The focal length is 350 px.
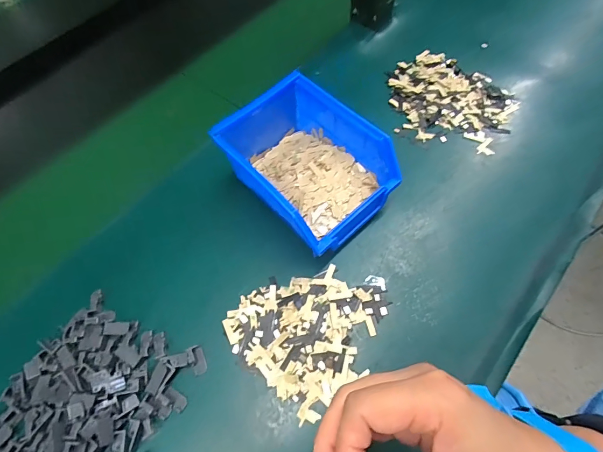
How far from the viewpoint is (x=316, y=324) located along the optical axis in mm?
288

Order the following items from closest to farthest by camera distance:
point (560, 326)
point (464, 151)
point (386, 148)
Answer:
1. point (386, 148)
2. point (464, 151)
3. point (560, 326)

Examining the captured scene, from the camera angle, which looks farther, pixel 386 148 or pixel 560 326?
pixel 560 326

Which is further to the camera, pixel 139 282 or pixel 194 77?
pixel 194 77

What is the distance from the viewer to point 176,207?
0.355 meters

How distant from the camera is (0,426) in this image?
26.4 centimetres

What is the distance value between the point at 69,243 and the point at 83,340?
102mm

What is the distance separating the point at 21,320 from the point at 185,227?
0.157 m

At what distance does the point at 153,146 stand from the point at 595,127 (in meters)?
0.481

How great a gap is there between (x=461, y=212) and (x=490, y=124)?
119mm

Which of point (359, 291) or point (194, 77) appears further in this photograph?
point (194, 77)

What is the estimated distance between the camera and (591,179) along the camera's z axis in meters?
0.349

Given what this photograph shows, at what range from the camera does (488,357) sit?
0.275 m

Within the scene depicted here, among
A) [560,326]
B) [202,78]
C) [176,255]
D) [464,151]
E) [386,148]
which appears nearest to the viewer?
[386,148]

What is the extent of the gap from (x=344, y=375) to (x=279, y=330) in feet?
0.204

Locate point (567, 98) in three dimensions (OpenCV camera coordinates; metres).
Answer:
(0.295, -0.141, 0.390)

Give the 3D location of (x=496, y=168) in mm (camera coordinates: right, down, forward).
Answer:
(205, -61, 371)

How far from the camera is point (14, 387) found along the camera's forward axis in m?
0.274

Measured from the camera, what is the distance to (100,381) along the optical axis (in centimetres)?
27.0

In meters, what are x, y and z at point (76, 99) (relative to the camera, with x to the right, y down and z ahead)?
(-0.341, -0.191, 0.533)

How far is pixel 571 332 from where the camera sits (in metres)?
0.963

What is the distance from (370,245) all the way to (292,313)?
9.7 centimetres

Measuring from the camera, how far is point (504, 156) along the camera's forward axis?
37.5 cm
